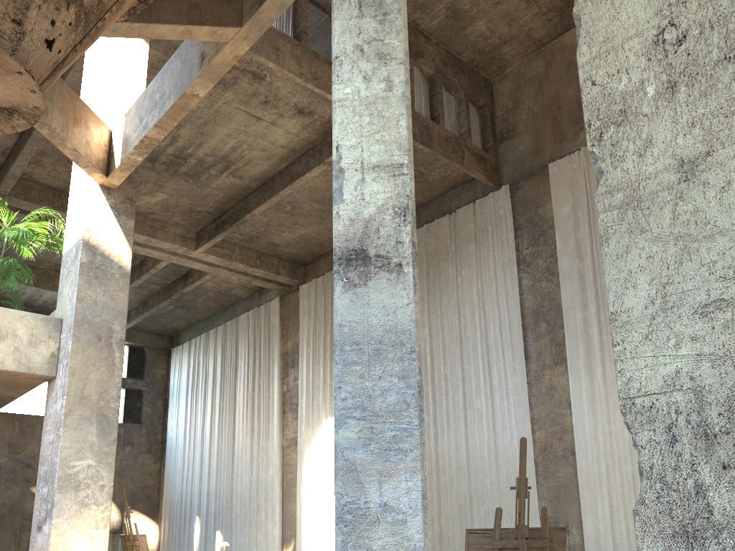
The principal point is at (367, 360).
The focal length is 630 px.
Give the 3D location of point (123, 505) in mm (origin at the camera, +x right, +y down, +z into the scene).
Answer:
(-9125, 5404, 23550)

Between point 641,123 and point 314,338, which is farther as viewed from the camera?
point 314,338

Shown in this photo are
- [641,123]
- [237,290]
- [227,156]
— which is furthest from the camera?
[237,290]

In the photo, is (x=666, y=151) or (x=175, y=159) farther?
(x=175, y=159)

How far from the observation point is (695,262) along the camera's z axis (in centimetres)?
216

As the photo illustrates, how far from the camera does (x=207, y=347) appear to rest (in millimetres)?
23034

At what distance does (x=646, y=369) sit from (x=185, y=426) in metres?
22.6

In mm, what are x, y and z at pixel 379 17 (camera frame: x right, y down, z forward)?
(51, -1471, 2703)

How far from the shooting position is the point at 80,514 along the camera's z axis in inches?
269

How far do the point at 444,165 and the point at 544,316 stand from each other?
421cm

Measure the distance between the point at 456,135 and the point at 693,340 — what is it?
1208 cm

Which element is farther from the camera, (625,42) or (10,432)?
(10,432)

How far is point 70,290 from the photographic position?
743 cm

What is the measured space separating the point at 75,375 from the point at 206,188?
887 cm

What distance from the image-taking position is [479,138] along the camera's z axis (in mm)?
14479

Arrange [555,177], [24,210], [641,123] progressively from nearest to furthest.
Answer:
[641,123]
[555,177]
[24,210]

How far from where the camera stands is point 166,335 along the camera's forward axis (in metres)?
25.8

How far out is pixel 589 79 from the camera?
2604 mm

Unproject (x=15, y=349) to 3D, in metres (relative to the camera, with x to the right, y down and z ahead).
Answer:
(-3.95, -0.12, 7.08)

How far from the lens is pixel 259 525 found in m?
18.7

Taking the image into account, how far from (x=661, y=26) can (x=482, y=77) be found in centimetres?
1324

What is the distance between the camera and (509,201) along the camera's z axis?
13539 millimetres

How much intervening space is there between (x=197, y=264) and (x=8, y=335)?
36.0 ft
